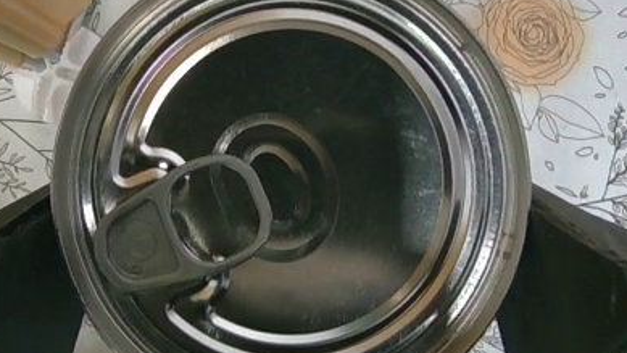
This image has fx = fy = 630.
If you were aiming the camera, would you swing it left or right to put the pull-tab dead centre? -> Left
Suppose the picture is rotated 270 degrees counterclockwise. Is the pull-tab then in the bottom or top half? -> Top
